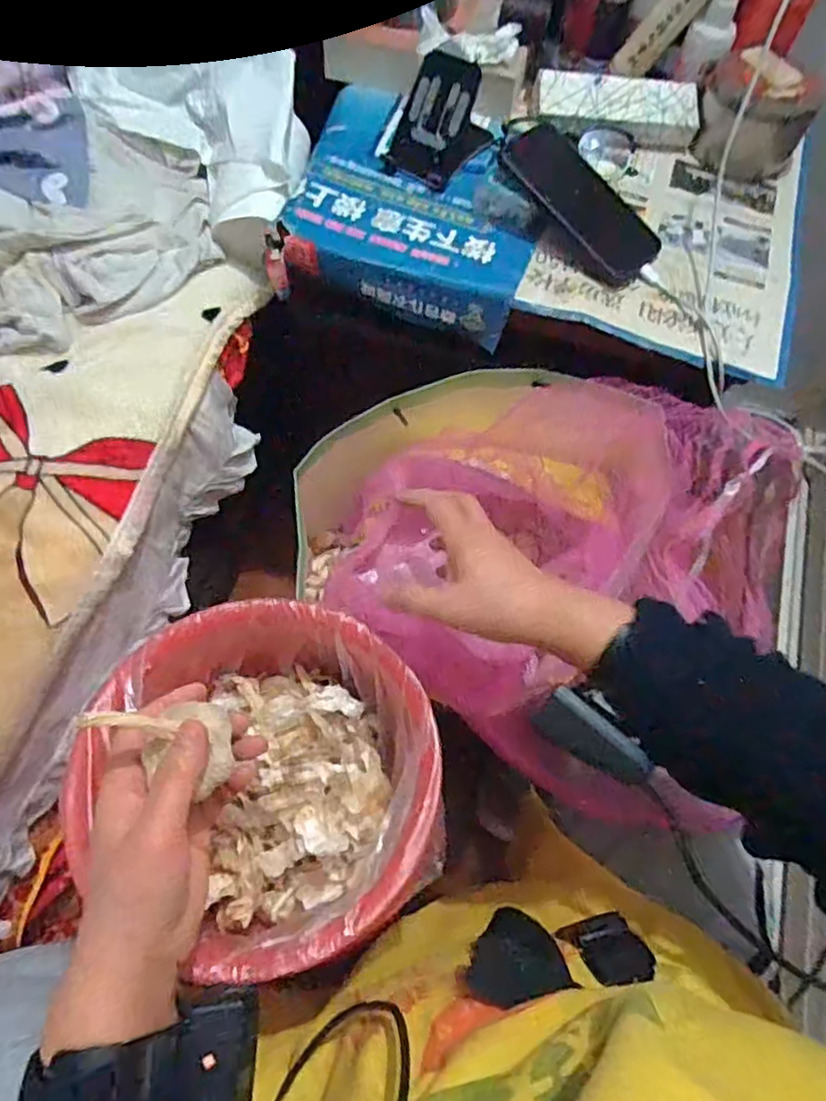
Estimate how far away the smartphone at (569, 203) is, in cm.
58.6
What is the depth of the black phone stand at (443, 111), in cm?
60.4
